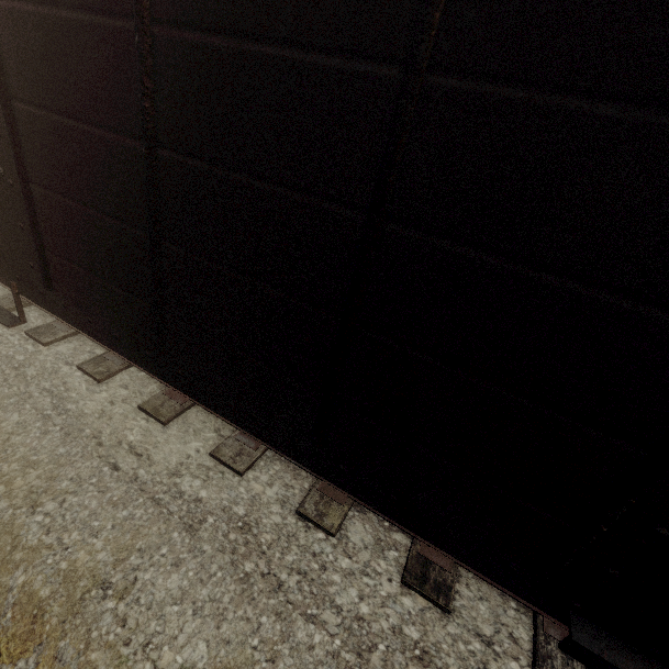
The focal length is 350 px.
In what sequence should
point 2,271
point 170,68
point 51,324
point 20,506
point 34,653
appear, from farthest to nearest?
point 51,324, point 2,271, point 20,506, point 34,653, point 170,68

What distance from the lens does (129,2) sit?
1.59 meters

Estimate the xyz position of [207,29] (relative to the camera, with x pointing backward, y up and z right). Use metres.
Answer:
(-1.48, 1.30, -0.55)

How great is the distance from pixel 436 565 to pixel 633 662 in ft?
5.07

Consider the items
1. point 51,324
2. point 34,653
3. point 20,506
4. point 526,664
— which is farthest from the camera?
point 51,324

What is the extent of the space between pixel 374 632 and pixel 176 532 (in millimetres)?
1780

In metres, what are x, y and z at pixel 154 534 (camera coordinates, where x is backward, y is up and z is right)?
(-2.97, -1.70, -1.53)

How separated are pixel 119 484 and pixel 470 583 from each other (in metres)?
3.26

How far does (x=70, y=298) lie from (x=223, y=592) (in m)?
2.66

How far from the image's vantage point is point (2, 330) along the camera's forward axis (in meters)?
4.42

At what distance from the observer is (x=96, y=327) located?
2871 millimetres

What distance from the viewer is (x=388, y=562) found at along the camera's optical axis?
3.05m

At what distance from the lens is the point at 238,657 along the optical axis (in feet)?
8.04

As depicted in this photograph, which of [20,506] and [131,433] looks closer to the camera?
[20,506]

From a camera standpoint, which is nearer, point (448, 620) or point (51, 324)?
point (448, 620)

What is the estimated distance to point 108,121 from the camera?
1.93 metres

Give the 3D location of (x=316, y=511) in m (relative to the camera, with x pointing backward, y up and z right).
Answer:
(-3.24, -1.62, -0.17)

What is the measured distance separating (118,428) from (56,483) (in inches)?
25.8

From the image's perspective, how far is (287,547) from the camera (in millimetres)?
3003

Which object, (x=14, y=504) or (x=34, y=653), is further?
(x=14, y=504)

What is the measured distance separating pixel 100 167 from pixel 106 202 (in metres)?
0.21

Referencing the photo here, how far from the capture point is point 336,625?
2.68m

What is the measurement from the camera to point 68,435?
356cm
